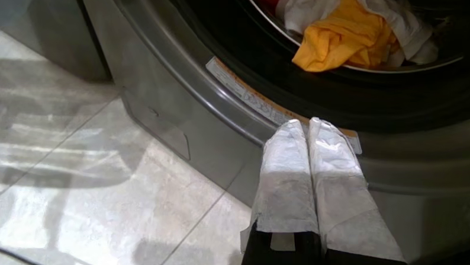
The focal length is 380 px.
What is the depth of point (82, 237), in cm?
72.6
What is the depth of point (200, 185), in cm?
81.0
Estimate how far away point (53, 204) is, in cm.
74.6
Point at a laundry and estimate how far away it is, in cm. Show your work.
Pixel: (349, 14)
Endpoints: (318, 72), (377, 14)
Span in the image = sqrt((377 - 318)**2 + (72 - 14)**2) = 83 px
True span ~ 11.6 cm
Distance from the camera = focal length * true span / span in the image = 380 * 11.6 / 83 = 53.1 cm
